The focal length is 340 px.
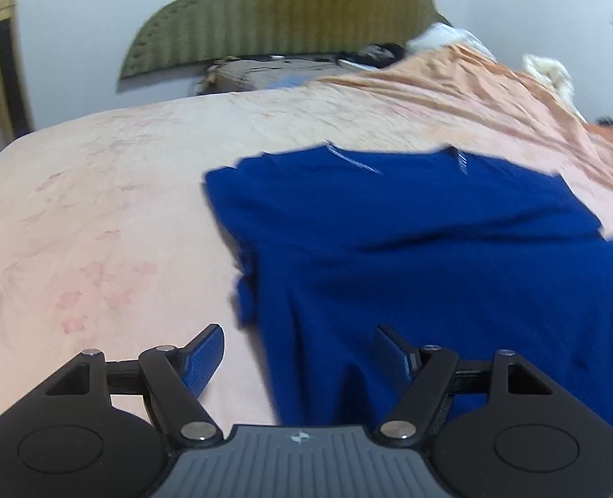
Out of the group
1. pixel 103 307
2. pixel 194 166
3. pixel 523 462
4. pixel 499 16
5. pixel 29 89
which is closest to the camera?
pixel 523 462

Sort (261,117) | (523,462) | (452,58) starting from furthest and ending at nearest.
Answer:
(452,58)
(261,117)
(523,462)

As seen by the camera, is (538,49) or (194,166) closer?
(194,166)

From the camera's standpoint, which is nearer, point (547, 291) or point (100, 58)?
point (547, 291)

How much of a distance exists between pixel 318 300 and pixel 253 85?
3.113 feet

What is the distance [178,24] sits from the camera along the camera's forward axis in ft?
3.543

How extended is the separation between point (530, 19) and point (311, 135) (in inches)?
86.48

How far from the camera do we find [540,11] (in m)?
1.363

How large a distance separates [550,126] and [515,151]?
30.0 centimetres

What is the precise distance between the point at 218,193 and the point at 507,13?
8.018ft

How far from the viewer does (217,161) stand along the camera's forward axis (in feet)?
1.261

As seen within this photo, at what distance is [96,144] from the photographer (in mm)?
434

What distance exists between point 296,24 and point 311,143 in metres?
1.277

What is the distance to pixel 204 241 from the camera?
0.882 ft

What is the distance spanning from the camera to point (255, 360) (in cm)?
18.7

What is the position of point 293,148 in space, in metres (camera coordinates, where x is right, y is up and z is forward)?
(-0.016, 0.129, 0.424)

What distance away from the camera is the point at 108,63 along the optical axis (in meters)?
1.040

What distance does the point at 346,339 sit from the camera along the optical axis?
189 millimetres

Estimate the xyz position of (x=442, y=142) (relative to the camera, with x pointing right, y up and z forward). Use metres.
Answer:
(0.207, 0.161, 0.470)

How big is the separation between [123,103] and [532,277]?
147.0 centimetres

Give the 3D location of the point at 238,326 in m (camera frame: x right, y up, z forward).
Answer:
(-0.042, -0.048, 0.206)

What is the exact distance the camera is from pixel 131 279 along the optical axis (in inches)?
8.96

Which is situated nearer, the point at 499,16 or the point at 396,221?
the point at 396,221
